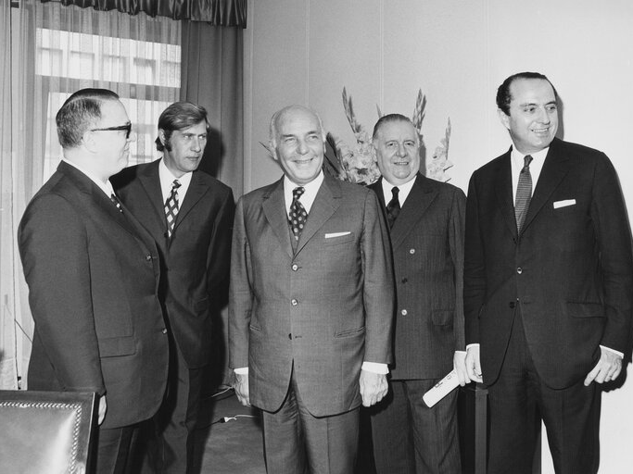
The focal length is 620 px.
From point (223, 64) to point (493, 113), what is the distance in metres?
2.97

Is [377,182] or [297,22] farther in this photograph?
[297,22]

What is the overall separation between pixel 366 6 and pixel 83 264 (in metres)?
2.81

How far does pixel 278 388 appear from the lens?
6.97 feet

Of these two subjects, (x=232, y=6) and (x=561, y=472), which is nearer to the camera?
(x=561, y=472)

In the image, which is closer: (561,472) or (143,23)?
(561,472)

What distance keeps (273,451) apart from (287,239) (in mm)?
741

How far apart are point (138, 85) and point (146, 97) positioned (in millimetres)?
110

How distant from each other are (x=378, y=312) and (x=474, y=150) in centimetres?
127

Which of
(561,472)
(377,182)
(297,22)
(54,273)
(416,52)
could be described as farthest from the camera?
(297,22)

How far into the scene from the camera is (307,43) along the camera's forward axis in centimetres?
466

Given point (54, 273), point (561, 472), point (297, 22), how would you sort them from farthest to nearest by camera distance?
point (297, 22)
point (561, 472)
point (54, 273)

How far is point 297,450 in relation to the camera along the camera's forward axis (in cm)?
218

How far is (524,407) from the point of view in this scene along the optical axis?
7.09 feet

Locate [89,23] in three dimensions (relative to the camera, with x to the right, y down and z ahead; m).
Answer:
(-1.74, -1.63, 4.78)

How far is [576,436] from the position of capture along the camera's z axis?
2.06 meters

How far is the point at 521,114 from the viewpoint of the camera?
2.18 meters

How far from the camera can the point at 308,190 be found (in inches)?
88.9

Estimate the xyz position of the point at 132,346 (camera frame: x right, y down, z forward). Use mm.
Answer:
(-560, 333, 1897)

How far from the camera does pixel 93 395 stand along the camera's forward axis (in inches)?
56.1

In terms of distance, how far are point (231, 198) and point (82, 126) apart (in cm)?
126

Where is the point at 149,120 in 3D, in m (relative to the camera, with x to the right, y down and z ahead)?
(-1.33, -0.93, 4.98)

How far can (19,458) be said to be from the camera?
1.38 m
